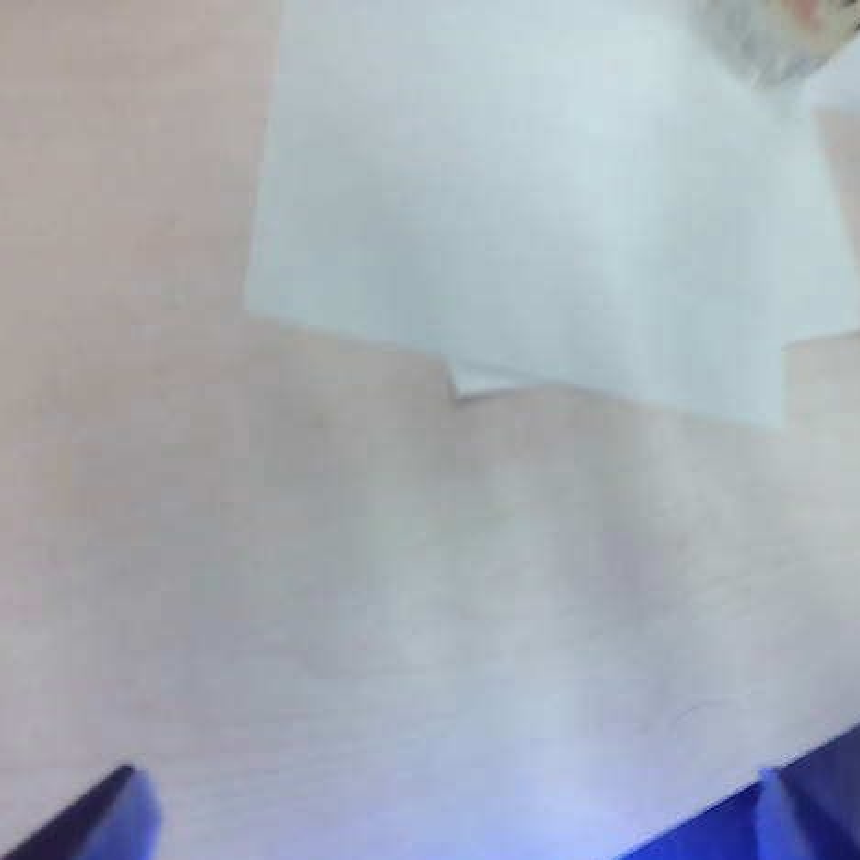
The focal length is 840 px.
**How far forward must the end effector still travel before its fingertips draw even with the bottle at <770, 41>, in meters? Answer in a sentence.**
To be level with the bottle at <770, 41>, the gripper must still advance 0.316 meters.

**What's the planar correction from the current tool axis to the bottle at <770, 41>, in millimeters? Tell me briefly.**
Go 104 millimeters right and 57 millimeters up.

